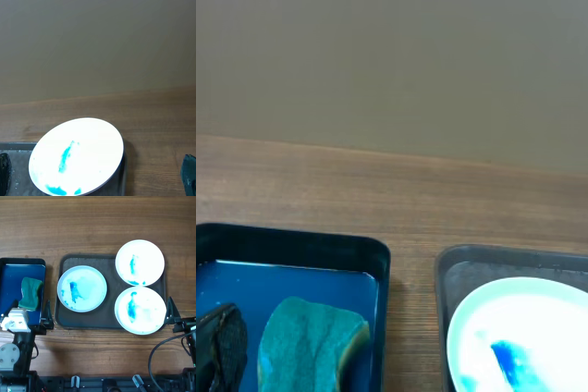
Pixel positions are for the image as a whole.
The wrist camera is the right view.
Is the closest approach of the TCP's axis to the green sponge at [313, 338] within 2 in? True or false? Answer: False.
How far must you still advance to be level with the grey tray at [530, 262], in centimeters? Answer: 25.2 cm along the approach axis.
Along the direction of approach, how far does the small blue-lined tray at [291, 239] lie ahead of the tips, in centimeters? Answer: The small blue-lined tray at [291, 239] is 20.7 cm ahead.
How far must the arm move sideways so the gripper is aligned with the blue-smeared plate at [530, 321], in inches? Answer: 3.9 in right, more or less.
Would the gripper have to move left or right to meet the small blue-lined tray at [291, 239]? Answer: left
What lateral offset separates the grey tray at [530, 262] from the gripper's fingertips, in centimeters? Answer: That's 12.0 cm right.
